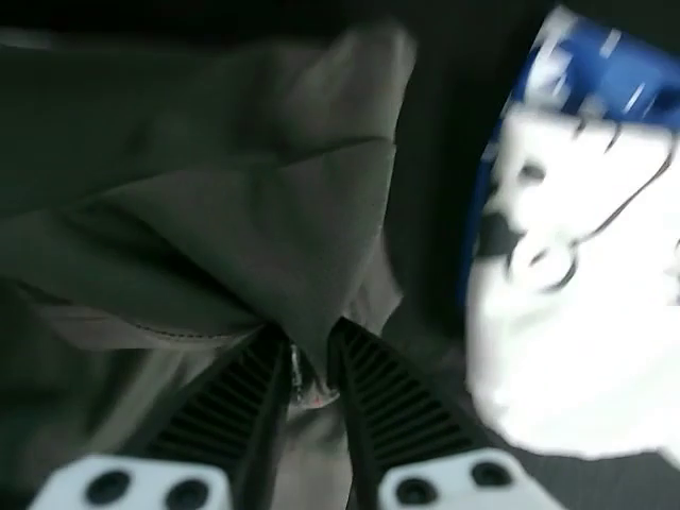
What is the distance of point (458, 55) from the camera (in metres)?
0.23

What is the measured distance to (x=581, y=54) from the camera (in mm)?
219

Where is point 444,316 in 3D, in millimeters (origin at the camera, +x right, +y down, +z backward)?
(55, 34, -242)

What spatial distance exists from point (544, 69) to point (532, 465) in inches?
7.76

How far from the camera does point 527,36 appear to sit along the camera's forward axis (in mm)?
233

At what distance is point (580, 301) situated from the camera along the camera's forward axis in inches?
7.72

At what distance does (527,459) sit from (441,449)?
0.660ft

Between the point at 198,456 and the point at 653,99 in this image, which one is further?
the point at 653,99

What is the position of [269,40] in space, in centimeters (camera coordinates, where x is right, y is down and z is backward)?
(-3.1, -9.8, -22.9)

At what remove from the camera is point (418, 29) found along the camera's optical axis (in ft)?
0.76

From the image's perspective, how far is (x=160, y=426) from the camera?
0.09 m

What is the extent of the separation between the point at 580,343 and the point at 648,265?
0.138ft

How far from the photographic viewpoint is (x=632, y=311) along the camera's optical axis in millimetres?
198

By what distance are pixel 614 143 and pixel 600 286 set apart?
0.06m

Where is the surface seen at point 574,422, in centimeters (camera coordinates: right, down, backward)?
(10.0, 7.3, -20.2)

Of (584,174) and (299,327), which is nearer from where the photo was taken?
(299,327)

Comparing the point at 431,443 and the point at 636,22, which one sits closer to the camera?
the point at 431,443

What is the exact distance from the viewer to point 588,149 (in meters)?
0.19

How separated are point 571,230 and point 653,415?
0.290 feet

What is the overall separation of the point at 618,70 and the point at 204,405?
22.7cm

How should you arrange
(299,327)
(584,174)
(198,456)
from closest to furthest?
(198,456)
(299,327)
(584,174)

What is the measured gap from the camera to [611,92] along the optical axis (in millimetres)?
219

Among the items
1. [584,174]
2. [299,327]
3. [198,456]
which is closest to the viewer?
[198,456]
